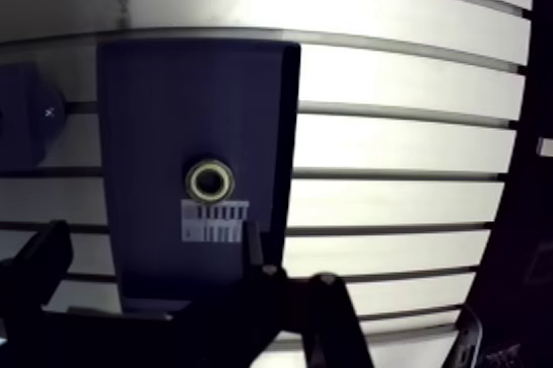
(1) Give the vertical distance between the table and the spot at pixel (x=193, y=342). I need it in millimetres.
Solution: Around 197 millimeters.
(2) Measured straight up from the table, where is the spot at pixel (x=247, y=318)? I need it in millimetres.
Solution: Around 182 millimeters.
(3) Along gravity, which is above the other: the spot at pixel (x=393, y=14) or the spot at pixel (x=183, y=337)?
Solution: The spot at pixel (x=183, y=337).
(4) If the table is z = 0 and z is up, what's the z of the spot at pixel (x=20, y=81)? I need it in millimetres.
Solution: Around 24 millimeters.
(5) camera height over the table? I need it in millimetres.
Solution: Around 266 millimeters.
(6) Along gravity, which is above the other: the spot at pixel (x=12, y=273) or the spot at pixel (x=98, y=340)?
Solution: The spot at pixel (x=98, y=340).
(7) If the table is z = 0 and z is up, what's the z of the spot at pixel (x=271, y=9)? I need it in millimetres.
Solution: Around 0 millimeters.
